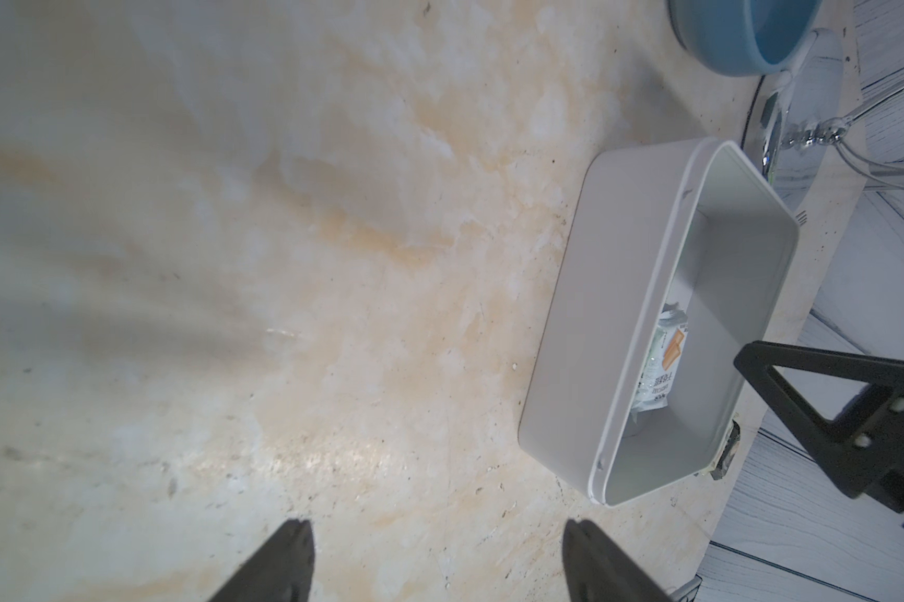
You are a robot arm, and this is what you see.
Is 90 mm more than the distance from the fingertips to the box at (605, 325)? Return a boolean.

false

